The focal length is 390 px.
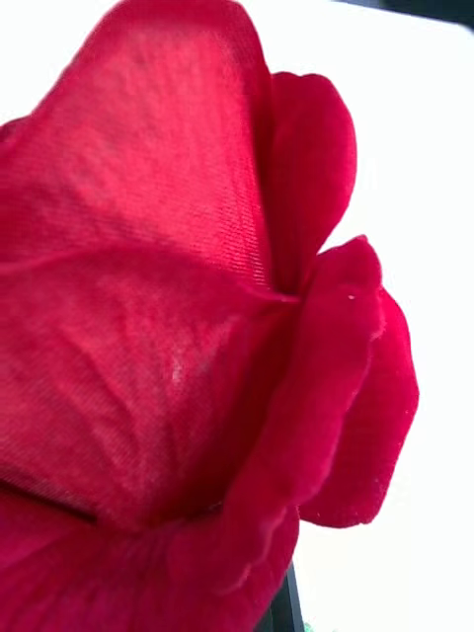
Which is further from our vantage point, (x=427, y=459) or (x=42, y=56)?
(x=427, y=459)

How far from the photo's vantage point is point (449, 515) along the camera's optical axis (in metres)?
0.29

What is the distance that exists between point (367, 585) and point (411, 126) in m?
0.40

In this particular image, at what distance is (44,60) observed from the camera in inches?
9.16

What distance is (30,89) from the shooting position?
0.23m

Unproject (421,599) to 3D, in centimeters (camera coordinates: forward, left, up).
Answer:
(32.0, -15.8, -23.6)

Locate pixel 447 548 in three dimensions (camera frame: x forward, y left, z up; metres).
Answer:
(0.303, -0.171, -0.183)

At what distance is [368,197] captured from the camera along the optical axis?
1.089 ft

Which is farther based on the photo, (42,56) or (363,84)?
(363,84)

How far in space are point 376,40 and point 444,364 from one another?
287mm

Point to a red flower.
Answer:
(168, 326)

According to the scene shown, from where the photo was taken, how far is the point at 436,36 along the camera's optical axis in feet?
1.22

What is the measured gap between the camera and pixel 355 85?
330 millimetres

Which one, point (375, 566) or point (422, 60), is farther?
point (422, 60)

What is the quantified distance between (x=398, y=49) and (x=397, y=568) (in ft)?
1.51

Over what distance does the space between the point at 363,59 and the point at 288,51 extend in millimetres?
78

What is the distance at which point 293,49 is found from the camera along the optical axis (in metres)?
0.30

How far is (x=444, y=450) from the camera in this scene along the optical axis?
11.43 inches
